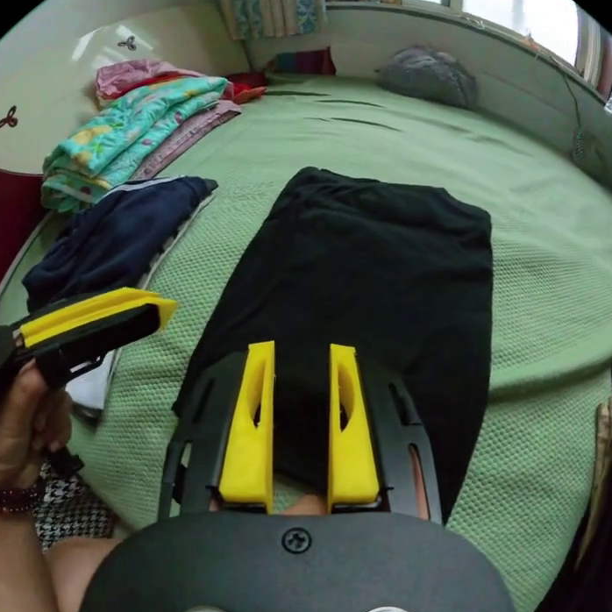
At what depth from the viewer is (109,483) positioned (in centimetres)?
17.7

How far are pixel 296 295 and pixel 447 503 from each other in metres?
0.229

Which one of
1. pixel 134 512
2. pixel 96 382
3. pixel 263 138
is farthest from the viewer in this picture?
pixel 263 138

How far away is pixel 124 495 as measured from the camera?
17.0 cm

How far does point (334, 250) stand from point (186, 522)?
25.2 centimetres

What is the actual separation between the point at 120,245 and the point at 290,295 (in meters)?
0.253

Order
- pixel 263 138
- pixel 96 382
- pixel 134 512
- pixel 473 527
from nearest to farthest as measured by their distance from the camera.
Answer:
1. pixel 473 527
2. pixel 134 512
3. pixel 96 382
4. pixel 263 138

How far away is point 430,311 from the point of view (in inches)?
8.49

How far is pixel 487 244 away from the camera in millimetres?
250

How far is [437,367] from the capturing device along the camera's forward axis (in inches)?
7.37

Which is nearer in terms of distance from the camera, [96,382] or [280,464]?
[280,464]

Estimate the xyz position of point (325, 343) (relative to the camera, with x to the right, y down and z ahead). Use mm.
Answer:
(17, 32, 209)

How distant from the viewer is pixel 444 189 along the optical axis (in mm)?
300

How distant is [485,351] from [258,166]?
1.477 feet

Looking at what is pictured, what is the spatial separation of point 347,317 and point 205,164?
0.475m

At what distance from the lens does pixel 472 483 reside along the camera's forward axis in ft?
0.478

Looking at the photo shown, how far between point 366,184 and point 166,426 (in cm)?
37.3

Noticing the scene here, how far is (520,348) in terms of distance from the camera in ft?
0.641

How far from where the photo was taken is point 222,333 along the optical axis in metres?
0.227

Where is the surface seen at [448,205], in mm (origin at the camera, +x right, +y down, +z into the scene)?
(182, -138, 281)

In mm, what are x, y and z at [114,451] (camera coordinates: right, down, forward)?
(-222, 152, 192)

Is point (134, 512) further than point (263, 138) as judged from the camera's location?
No

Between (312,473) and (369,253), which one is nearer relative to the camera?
(312,473)
